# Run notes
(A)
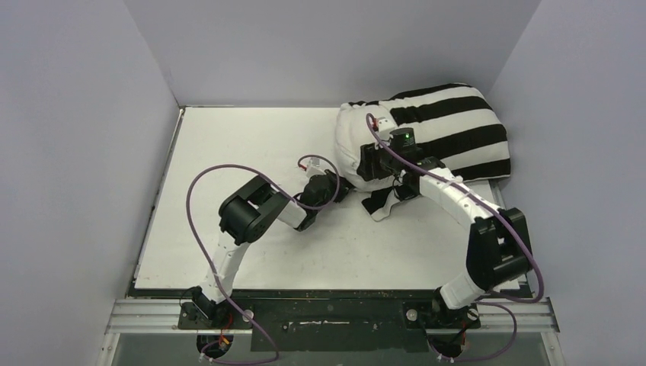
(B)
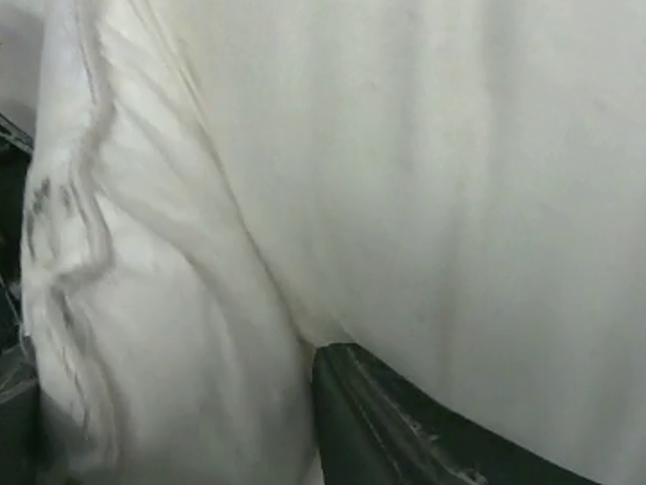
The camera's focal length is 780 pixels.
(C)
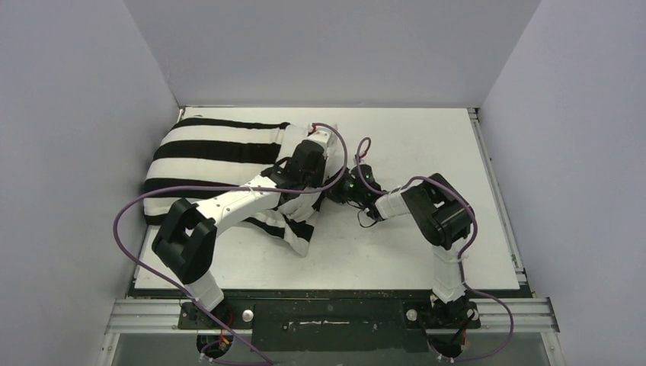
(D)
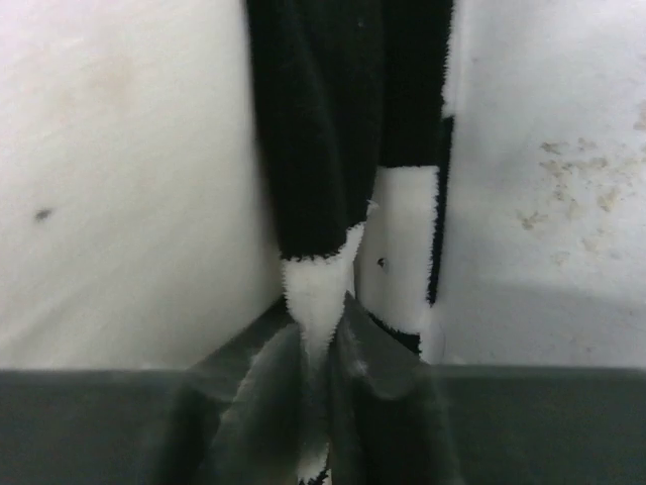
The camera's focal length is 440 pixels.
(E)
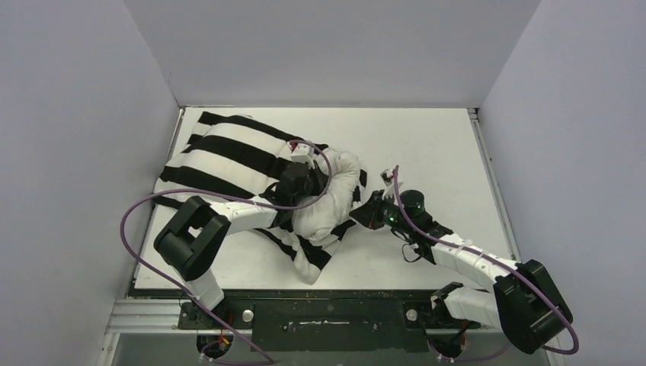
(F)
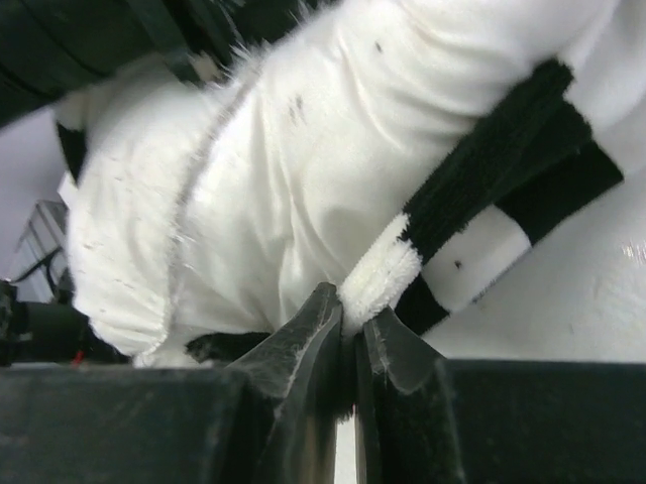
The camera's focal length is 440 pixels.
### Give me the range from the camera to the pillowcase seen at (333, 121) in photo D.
About 11.2 cm.

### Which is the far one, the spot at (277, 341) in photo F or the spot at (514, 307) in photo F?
The spot at (514, 307) in photo F is more distant.

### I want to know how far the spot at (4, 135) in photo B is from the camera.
Roughly 21.1 cm.

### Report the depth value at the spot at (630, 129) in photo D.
Somewhere near 8.6 cm.

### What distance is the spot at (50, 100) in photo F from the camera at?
The spot at (50, 100) in photo F sits about 18.6 cm away.

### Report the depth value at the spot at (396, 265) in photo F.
I'd say 11.2 cm.

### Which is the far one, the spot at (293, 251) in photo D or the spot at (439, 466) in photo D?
The spot at (293, 251) in photo D sits farther back.

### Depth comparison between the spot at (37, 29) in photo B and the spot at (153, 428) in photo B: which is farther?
The spot at (37, 29) in photo B, by depth.

